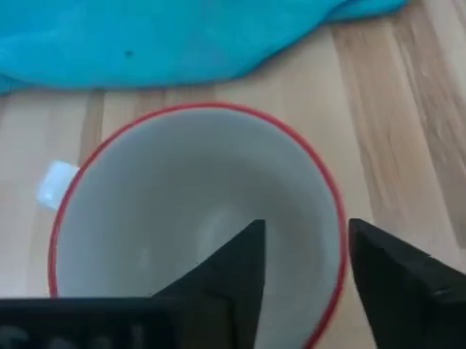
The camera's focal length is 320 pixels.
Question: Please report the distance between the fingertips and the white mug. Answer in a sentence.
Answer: The Euclidean distance from the gripper fingertips to the white mug is 46 mm.

